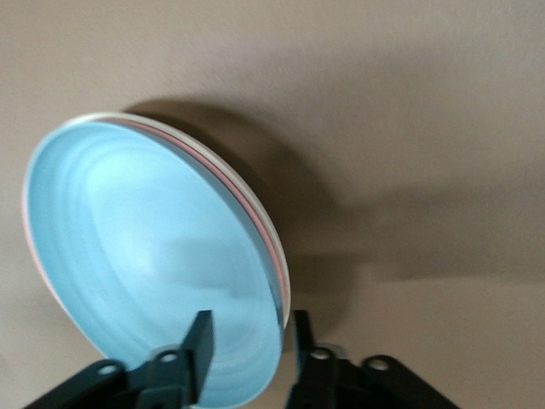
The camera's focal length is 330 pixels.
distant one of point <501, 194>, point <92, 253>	point <92, 253>
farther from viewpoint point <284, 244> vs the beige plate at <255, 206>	point <284, 244>
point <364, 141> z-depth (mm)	160
